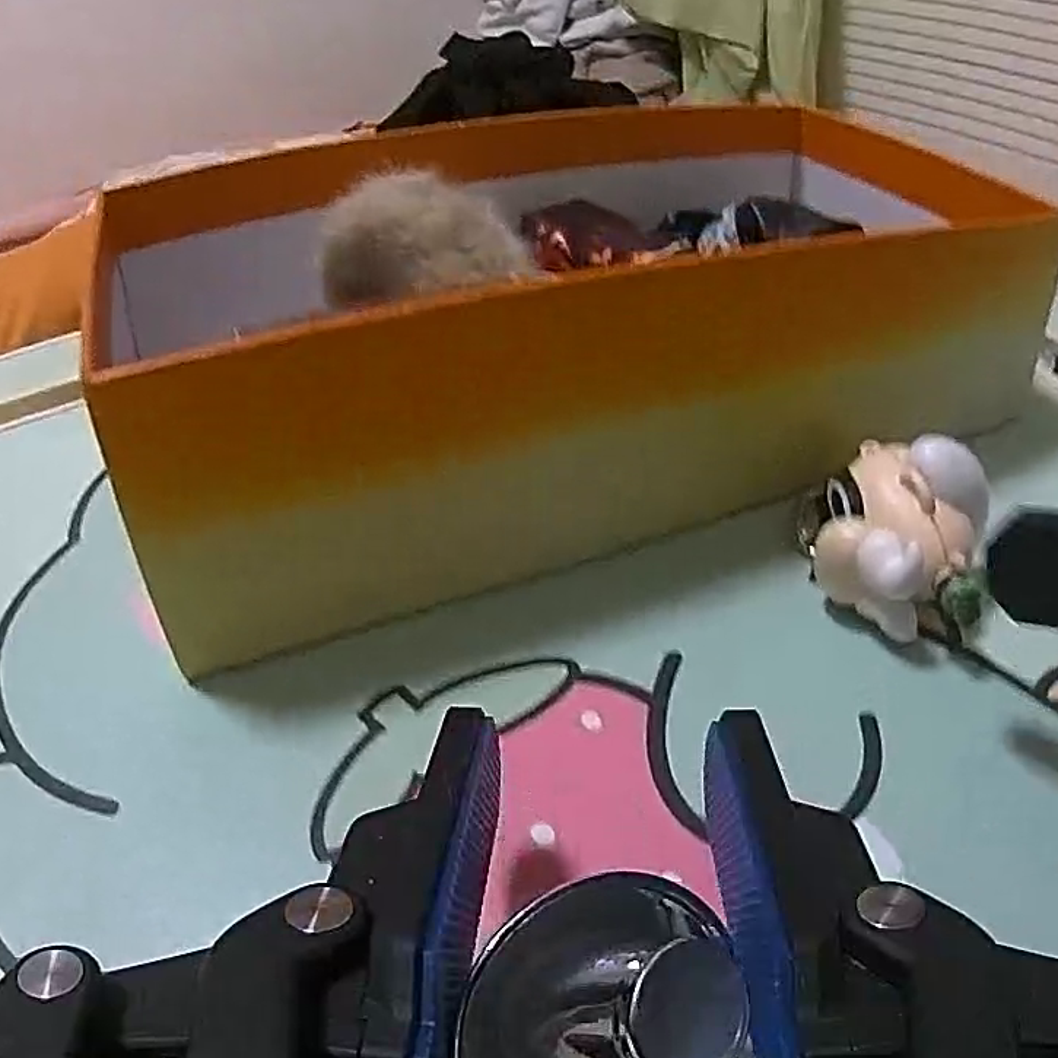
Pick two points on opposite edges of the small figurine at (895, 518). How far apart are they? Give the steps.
Actual size ≈ 4.1 cm
Endpoints: (895, 444), (895, 641)
Size in pixels = 641 − 444 = 197 px
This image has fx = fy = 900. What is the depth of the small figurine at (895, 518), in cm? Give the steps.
Distance = focal length × actual size / size in pixels = 900 × 4.1 / 197 = 18.7 cm
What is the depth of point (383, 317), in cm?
13.9
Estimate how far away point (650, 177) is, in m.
0.285
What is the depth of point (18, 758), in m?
0.145
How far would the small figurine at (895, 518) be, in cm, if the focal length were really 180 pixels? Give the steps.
Distance = focal length × actual size / size in pixels = 180 × 4.1 / 197 = 3.7 cm
